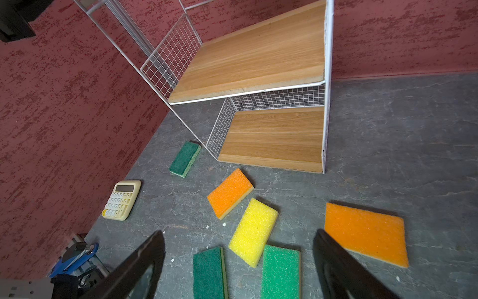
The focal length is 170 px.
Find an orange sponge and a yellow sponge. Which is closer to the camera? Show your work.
Orange sponge: at (369, 233), depth ≈ 29.0 cm
Yellow sponge: at (254, 227), depth ≈ 36.6 cm
Comparison: 29.0 < 36.6
Closer: orange sponge
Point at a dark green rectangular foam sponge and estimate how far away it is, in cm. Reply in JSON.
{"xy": [209, 284], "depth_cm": 34.4}
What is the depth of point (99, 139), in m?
0.656
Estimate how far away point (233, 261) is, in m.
0.368
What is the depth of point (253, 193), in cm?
43.2
